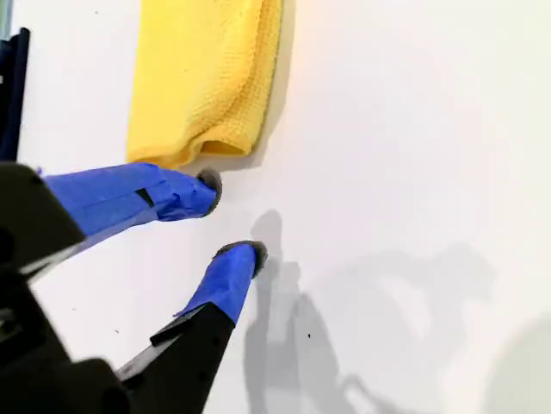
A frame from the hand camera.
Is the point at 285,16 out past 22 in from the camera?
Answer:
No.
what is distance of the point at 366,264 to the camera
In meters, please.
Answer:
The depth is 0.182 m.
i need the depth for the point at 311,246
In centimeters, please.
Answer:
The depth is 20.3 cm.
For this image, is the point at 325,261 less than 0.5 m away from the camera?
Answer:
Yes.
